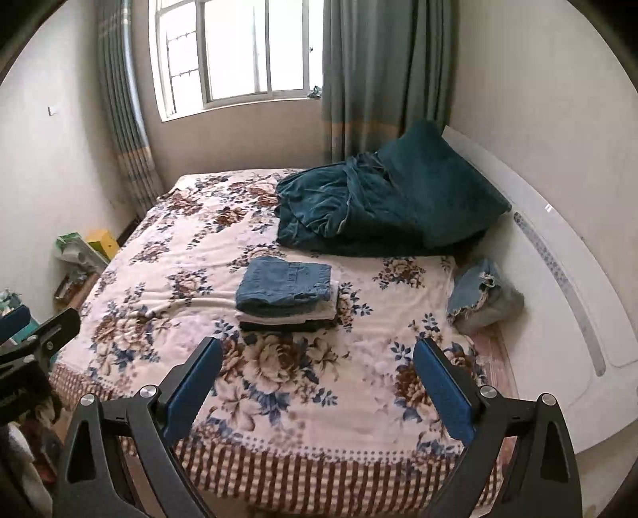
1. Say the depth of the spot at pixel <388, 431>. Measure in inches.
The distance from the camera to the spot at pixel <388, 431> is 20.3in.
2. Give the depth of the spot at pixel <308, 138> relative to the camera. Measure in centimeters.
Relative to the camera, the spot at pixel <308, 138> sits at a depth of 161.6cm.
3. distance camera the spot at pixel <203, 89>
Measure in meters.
Along the camera's viewing axis, the spot at pixel <203, 89> is 1.411m out.
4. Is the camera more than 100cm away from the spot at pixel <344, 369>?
No
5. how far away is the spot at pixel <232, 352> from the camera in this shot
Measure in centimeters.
Measured from the camera, the spot at pixel <232, 352> is 68.0cm away.
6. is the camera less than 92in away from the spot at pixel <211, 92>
Yes
